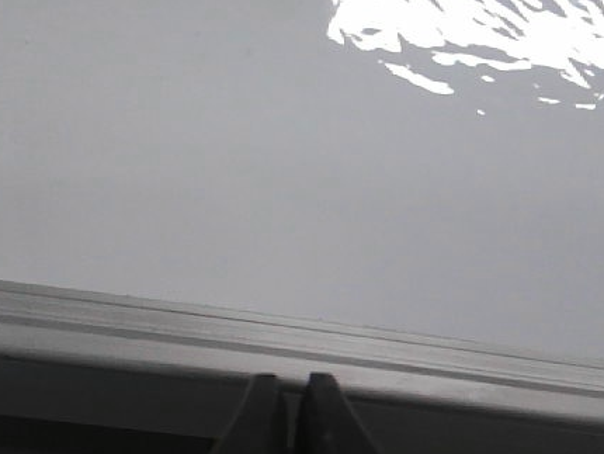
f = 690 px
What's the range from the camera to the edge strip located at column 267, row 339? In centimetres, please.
19.6
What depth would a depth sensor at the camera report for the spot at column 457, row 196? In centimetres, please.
21.1
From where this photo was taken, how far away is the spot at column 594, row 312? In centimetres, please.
21.1
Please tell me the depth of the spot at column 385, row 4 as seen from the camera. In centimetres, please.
21.6
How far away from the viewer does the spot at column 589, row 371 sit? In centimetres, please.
20.8
